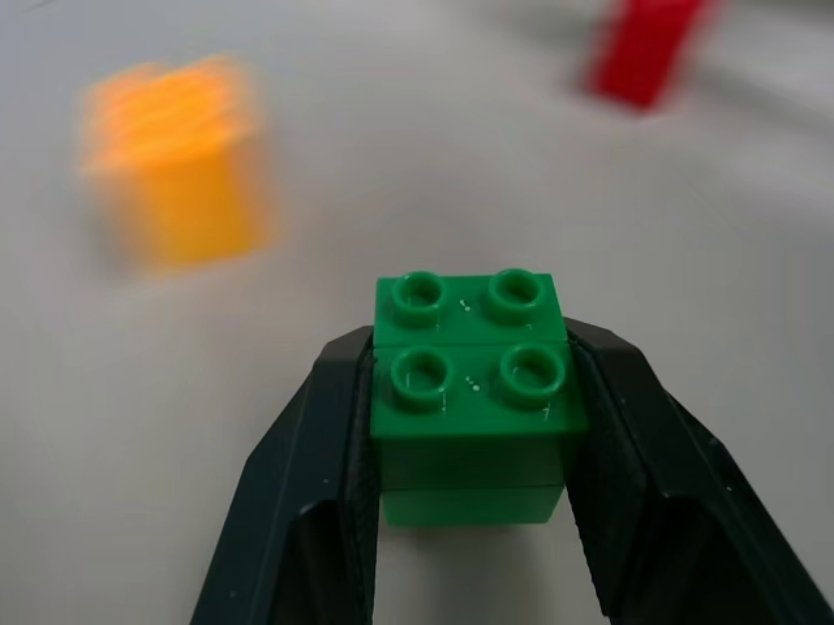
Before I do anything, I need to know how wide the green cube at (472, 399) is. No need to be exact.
around 3 cm
